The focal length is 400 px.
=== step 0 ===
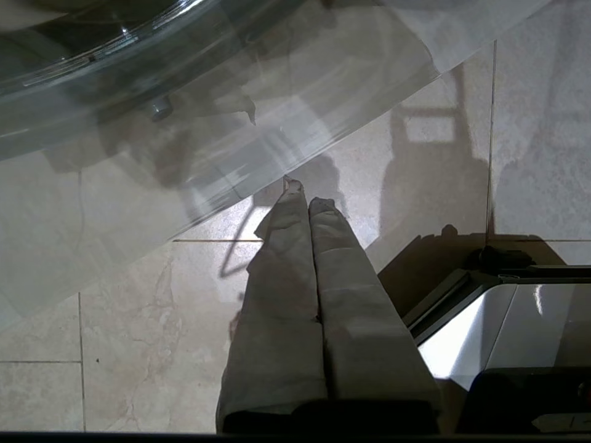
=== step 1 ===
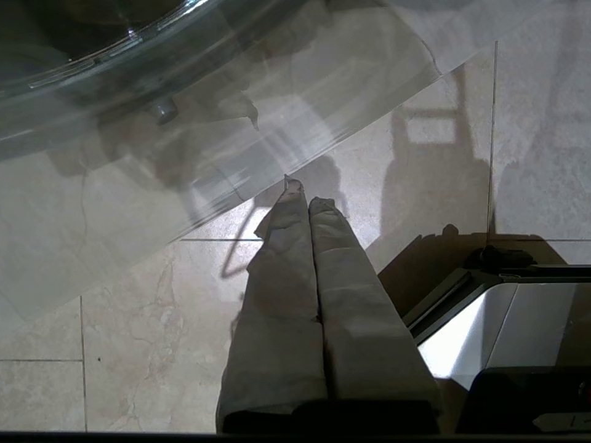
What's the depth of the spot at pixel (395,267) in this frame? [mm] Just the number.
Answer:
670
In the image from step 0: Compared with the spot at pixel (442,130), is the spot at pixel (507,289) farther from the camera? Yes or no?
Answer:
No.
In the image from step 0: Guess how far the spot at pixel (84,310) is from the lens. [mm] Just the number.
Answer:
637
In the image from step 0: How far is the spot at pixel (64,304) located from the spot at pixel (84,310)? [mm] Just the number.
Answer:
36
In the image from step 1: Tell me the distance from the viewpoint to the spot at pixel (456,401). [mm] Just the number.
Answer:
430
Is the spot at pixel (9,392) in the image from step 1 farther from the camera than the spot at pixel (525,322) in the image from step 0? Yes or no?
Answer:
Yes.
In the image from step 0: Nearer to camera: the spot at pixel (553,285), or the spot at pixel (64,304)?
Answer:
spot at pixel (553,285)
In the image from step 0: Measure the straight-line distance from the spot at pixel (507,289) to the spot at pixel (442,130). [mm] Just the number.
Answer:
324
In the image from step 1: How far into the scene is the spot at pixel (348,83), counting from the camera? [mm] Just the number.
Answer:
638
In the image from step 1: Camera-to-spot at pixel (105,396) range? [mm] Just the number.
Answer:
650
